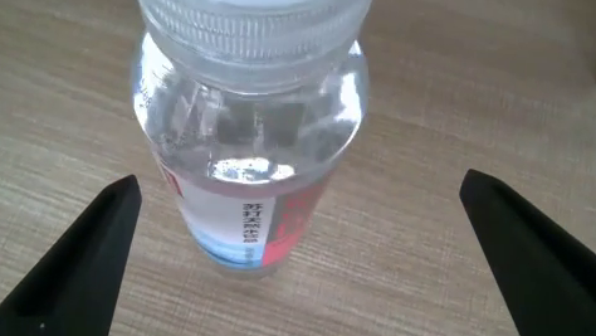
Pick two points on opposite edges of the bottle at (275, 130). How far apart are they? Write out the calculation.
Actual span ~ 4.6 cm
Opposite edges: (143, 130), (356, 130)
Span in the image = 356 - 143 = 213 px
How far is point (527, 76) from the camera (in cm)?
29.6
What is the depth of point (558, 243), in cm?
8.7
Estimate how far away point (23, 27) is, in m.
0.277
